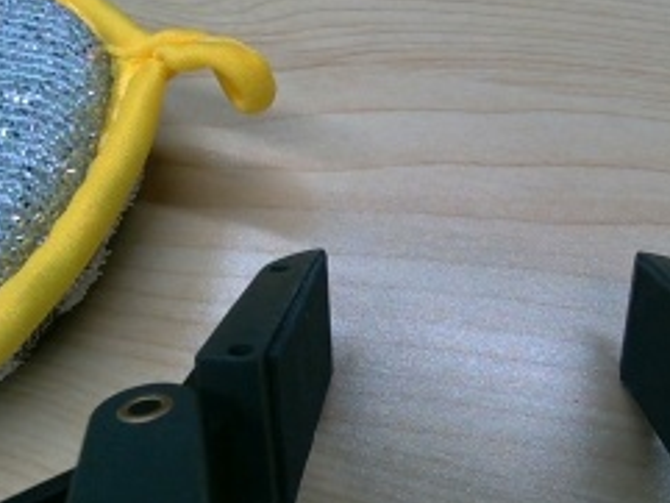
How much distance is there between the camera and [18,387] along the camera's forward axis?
4.70 inches

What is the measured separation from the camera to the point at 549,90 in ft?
0.46

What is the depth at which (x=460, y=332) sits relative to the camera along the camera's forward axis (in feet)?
0.37

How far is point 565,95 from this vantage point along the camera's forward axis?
137 mm

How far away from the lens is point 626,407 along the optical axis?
101 millimetres

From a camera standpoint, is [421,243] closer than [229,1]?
Yes

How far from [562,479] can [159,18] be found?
14.6cm

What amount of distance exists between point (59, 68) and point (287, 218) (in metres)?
0.05

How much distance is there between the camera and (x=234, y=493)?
7.3 cm

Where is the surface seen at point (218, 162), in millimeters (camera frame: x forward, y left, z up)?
(139, 25, 19)

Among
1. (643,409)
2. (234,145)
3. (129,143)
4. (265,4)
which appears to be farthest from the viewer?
(265,4)

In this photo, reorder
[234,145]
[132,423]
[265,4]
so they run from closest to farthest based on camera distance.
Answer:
[132,423] < [234,145] < [265,4]

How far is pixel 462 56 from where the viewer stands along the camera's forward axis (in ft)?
0.48

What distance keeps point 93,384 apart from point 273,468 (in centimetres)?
5.8

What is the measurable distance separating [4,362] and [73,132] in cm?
3.9

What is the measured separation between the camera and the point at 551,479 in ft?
0.32

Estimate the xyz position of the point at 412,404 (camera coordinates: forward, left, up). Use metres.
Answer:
(0.107, -0.014, -0.028)

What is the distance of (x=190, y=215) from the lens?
0.13m

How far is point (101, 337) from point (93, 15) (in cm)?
6.4

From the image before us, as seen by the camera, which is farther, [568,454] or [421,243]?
[421,243]

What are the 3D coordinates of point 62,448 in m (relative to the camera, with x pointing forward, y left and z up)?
(0.113, 0.047, -0.035)

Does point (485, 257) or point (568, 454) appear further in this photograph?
point (485, 257)

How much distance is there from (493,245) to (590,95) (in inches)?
1.90
